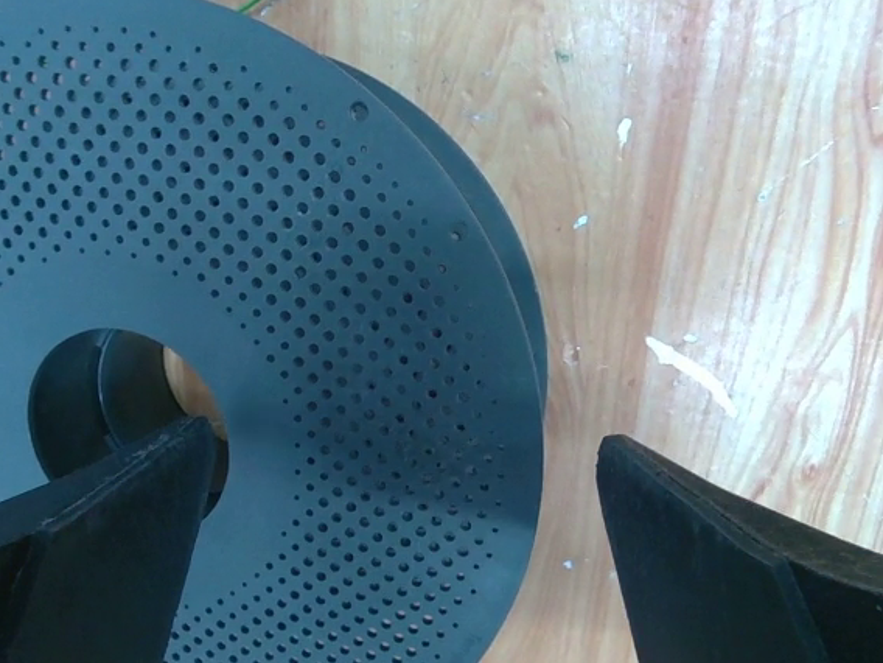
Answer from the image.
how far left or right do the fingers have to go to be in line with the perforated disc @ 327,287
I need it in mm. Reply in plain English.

Lining my fingers up with the perforated disc @ 327,287 takes a sideways move of 16 mm to the left.

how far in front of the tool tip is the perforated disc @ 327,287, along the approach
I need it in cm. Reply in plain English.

Along where the gripper points, the separation between its tips and the perforated disc @ 327,287 is 1.8 cm.

